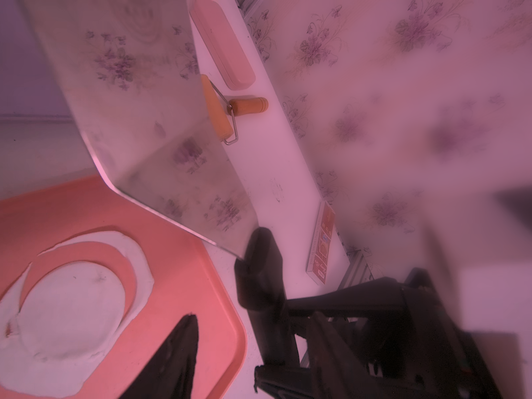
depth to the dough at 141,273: 23.6 cm
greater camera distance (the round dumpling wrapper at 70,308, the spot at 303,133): the spot at 303,133
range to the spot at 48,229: 19.3 cm
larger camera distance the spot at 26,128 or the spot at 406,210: the spot at 406,210
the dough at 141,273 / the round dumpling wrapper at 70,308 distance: 6.1 cm
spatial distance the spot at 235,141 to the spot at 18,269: 30.5 cm
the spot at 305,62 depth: 60.0 cm
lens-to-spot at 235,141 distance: 39.3 cm
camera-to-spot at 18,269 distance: 17.4 cm
